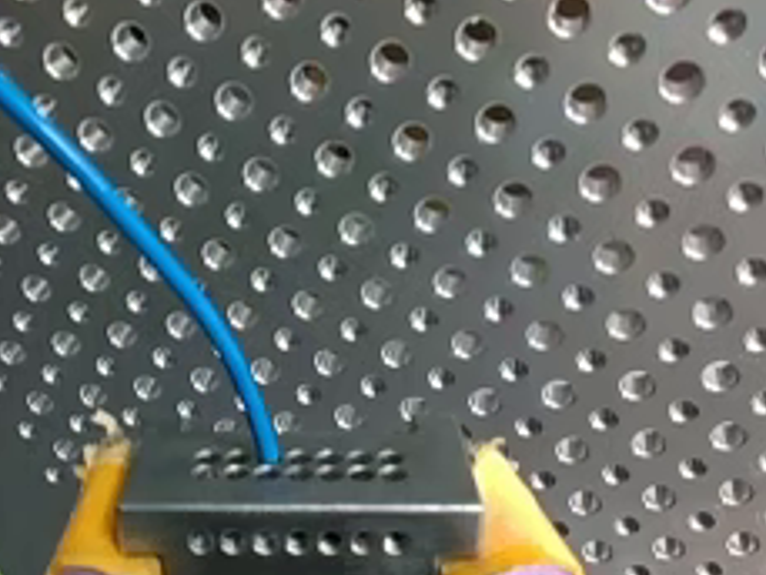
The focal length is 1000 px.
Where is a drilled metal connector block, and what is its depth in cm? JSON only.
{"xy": [342, 516], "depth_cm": 11.1}
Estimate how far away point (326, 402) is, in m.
0.296
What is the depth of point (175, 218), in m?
0.271
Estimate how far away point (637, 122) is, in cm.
22.8
